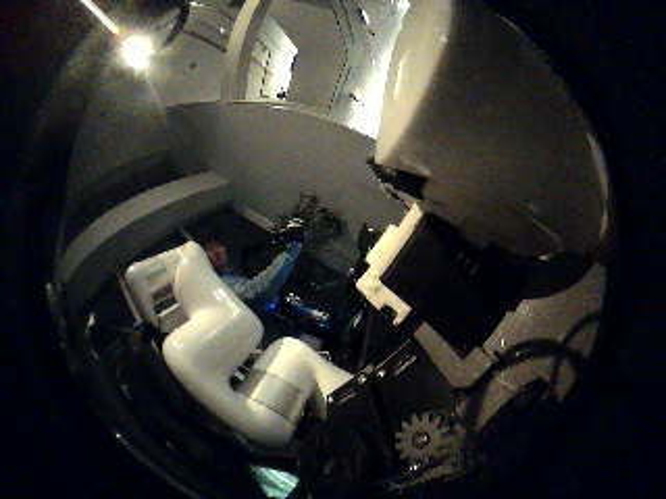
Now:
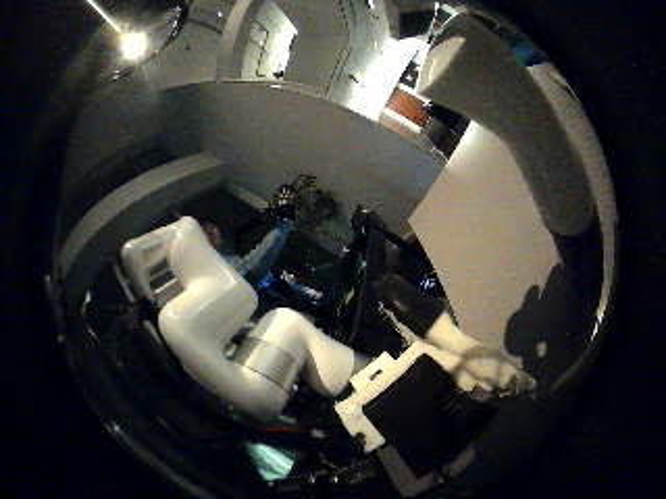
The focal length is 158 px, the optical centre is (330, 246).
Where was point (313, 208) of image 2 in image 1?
[318, 227]
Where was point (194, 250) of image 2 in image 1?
[197, 280]
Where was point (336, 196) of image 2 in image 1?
[341, 215]
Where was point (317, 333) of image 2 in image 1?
[323, 365]
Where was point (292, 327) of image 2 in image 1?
[298, 358]
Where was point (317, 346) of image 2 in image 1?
[323, 377]
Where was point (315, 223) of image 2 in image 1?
[321, 242]
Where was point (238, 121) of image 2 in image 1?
[243, 141]
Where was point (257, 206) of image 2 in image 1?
[263, 226]
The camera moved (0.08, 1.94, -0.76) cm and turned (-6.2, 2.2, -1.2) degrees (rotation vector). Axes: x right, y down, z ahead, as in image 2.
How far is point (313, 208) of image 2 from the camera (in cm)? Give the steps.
In image 1: (318, 227)
Lens distortion: small
Without the rotation = (318, 227) rotated by (6.2, -2.2, 1.2) degrees = (312, 209)
Parallax in x = 312 - 313 = -1 px, too small to triangulate
Estimated depth ~ 226.0 cm
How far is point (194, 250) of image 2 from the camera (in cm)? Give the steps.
In image 1: (197, 280)
Lens distortion: too large to triangulate
Estimated depth ~ 19.8 cm
